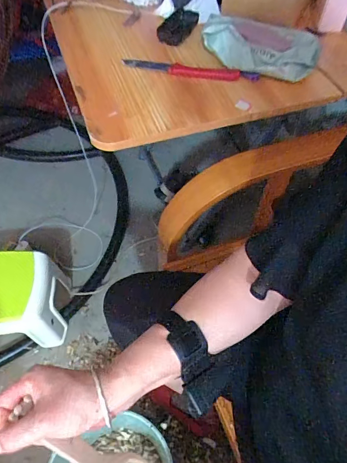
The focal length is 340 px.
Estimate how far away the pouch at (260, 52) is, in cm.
58.4
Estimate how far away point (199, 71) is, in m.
0.578
